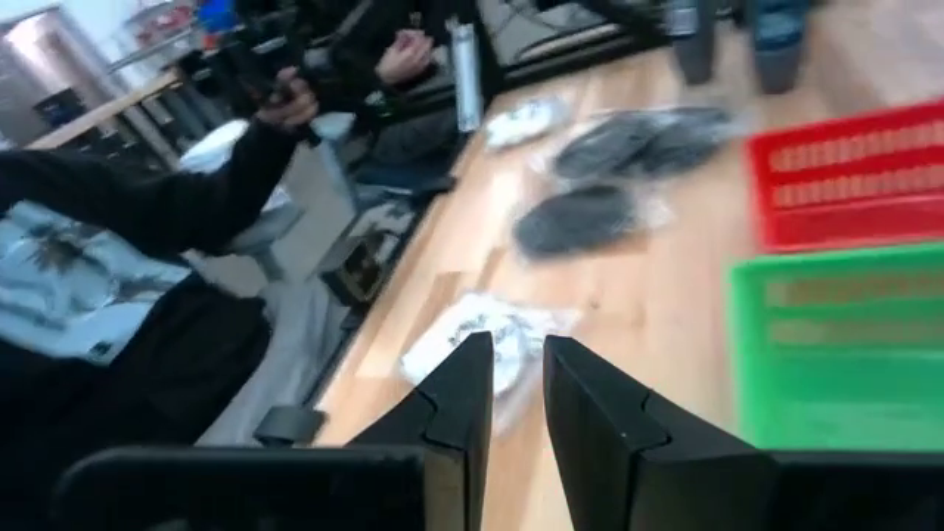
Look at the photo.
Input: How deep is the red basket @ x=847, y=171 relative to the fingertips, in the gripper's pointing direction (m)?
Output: 0.196
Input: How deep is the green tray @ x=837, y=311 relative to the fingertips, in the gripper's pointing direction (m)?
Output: 0.106
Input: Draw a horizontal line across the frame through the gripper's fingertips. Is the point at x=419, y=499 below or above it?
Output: below
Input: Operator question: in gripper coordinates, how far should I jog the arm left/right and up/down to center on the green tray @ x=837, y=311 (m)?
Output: 0.160 right, 0.042 down
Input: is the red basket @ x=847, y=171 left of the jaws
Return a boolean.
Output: false
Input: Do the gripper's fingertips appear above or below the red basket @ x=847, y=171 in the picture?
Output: below
